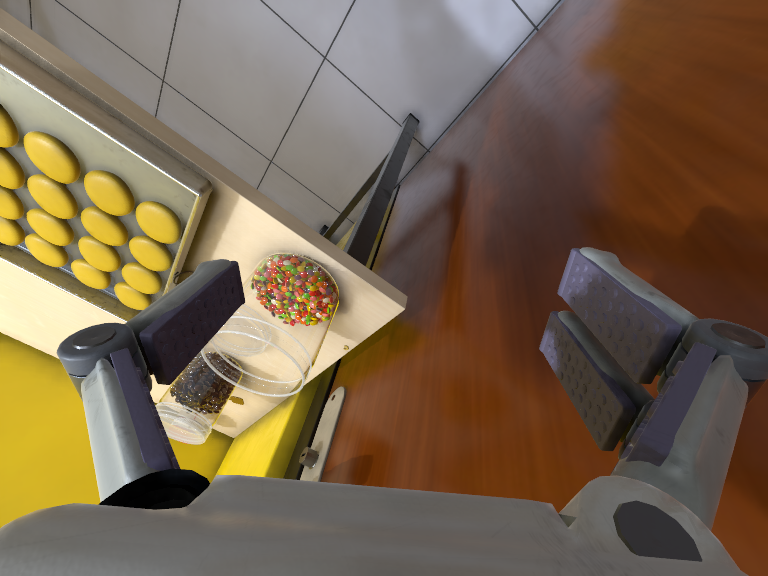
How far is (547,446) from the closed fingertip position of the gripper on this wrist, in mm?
140

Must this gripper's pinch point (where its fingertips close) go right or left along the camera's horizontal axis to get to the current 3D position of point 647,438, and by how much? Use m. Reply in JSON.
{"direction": "right", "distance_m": 0.034}

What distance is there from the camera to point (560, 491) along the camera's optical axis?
17.2 centimetres

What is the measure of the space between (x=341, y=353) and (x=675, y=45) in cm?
47.6

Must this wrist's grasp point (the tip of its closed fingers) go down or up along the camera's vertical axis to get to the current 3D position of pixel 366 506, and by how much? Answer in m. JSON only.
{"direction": "down", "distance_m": 0.025}

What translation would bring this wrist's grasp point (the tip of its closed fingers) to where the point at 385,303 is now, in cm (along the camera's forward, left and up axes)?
(24.7, 0.3, -1.6)

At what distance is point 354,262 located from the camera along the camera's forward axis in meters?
0.367

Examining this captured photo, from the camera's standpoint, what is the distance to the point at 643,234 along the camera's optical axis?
220mm

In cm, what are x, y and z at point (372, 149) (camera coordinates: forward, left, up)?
(101.9, 3.5, 42.1)

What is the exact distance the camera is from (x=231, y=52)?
3.004 ft

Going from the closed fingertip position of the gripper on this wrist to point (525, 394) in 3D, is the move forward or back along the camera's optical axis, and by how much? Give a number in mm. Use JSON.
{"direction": "forward", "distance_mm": 94}

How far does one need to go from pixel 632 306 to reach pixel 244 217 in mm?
329

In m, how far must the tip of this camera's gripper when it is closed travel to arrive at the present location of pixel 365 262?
0.332

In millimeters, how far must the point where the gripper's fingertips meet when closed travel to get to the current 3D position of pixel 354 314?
274

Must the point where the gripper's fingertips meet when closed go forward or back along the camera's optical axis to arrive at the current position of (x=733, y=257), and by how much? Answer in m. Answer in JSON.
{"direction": "forward", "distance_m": 0.039}

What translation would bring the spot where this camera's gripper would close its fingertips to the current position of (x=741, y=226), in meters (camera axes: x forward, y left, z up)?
(0.044, -0.181, 0.033)

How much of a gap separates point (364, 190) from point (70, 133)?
0.683m

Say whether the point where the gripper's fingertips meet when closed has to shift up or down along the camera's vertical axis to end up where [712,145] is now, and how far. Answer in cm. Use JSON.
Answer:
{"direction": "up", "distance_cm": 9.3}

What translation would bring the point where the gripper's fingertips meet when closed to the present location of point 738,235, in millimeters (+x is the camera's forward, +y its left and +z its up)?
(43, -178, 28)

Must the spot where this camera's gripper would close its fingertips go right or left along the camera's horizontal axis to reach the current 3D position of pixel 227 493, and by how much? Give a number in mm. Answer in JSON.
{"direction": "left", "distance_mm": 23}
